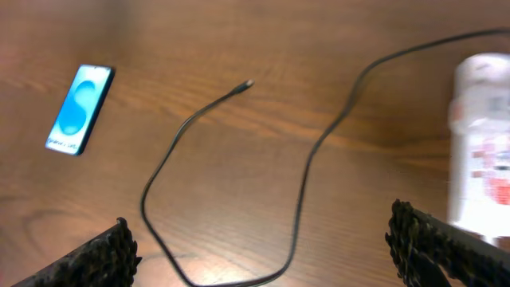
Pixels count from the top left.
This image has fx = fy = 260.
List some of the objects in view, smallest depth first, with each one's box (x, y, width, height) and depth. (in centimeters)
white plastic container: [449, 53, 61, 192]; 26.2 cm
smartphone: [45, 65, 70, 90]; 42.2 cm

